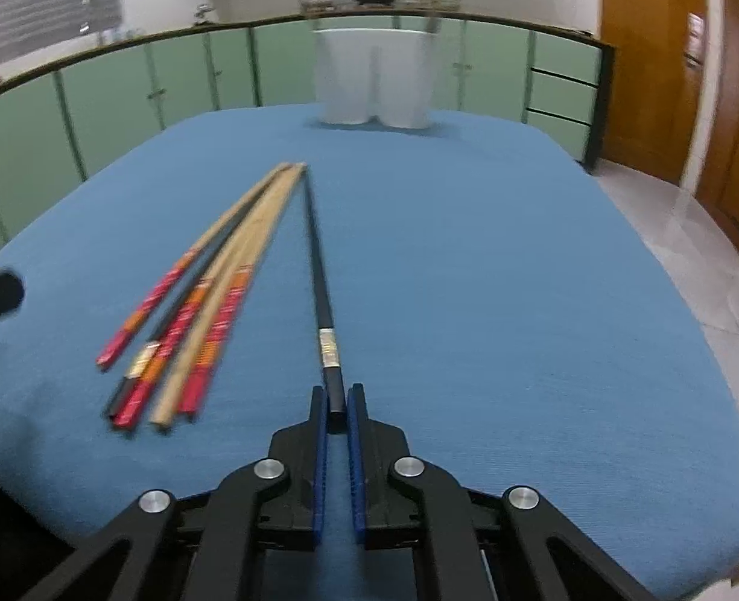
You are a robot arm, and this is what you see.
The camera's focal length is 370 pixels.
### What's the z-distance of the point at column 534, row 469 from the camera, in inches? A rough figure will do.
4

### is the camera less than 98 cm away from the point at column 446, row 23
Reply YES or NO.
NO

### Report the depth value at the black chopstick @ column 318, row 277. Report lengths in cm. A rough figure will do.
18

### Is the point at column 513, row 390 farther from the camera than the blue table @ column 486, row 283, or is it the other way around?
blue table @ column 486, row 283

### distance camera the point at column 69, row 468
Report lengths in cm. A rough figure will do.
10

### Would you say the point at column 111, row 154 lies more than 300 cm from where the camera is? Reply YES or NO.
NO

